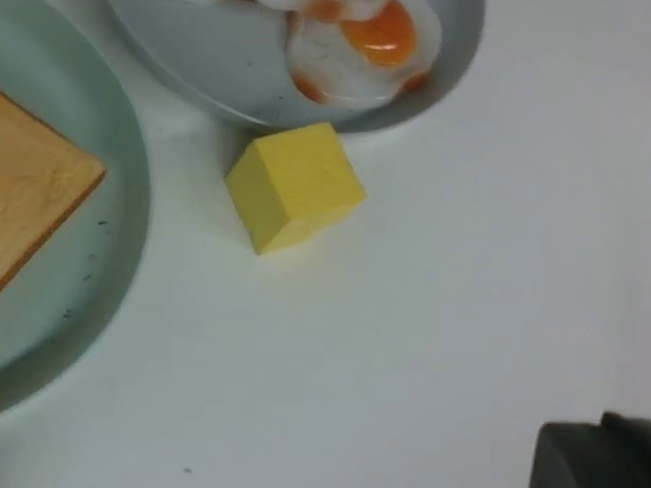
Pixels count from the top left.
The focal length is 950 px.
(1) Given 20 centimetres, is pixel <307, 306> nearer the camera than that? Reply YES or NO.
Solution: NO
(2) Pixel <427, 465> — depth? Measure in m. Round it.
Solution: 0.37 metres
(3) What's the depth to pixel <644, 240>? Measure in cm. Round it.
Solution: 45 centimetres
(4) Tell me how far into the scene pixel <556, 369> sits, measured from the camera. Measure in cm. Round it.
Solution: 41 centimetres
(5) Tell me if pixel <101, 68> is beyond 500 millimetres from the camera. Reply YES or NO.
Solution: NO
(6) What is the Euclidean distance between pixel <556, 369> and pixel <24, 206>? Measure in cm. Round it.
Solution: 23 centimetres
